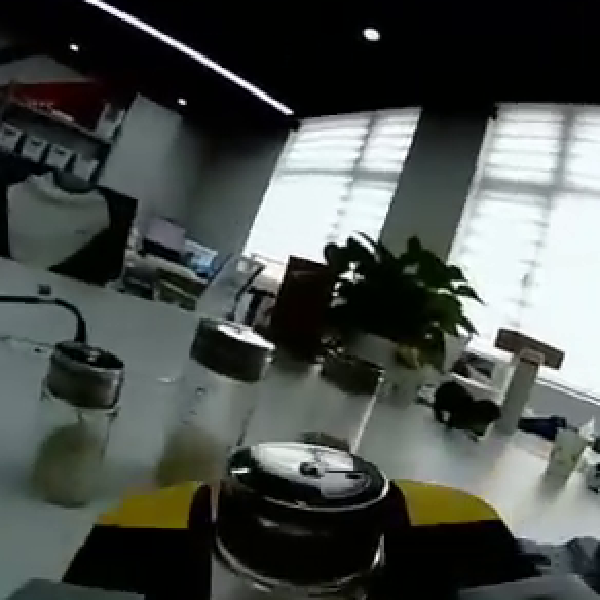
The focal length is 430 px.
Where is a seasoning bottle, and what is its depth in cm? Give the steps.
Position in the image: (350, 379)
Edge pixels: (315, 394), (371, 410)
Apparent size = √((371 − 315)² + (410 − 394)²) = 58 px
True size ≈ 4.9 cm
Depth = focal length × true size / apparent size = 430 × 4.9 / 58 = 36.3 cm
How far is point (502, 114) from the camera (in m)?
2.684
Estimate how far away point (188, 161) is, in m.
5.242
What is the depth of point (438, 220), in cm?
281.8
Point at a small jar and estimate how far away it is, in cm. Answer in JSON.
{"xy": [85, 379], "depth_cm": 20.3}
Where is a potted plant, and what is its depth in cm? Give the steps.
Position in the image: (399, 303)
Edge pixels: (346, 242), (445, 355)
Apparent size = √((445 − 346)² + (355 − 242)²) = 150 px
True size ≈ 36.0 cm
Depth = focal length × true size / apparent size = 430 × 36.0 / 150 = 103.2 cm
